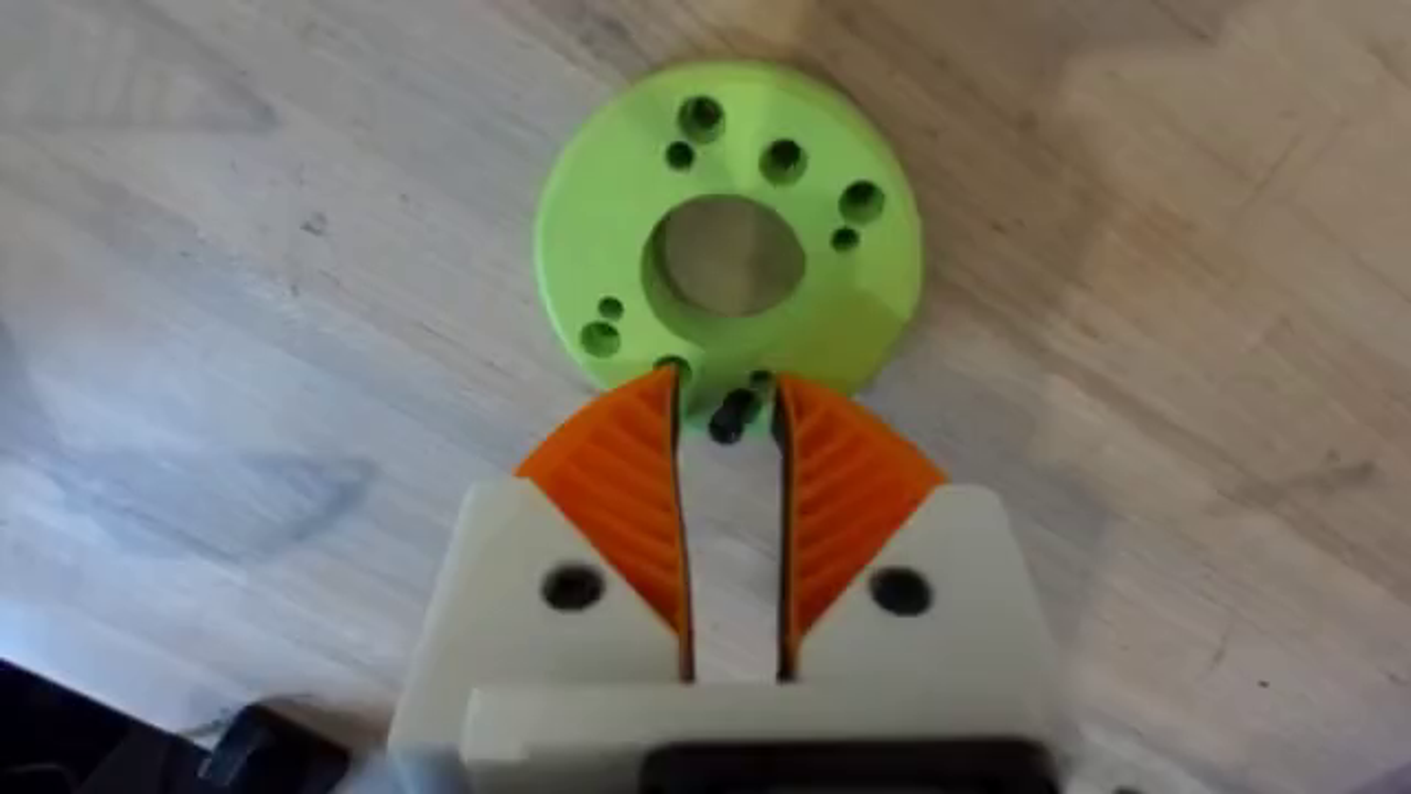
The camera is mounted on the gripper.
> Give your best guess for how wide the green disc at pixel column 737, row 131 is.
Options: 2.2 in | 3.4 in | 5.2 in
3.4 in
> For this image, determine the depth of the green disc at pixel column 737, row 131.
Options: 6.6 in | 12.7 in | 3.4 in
6.6 in
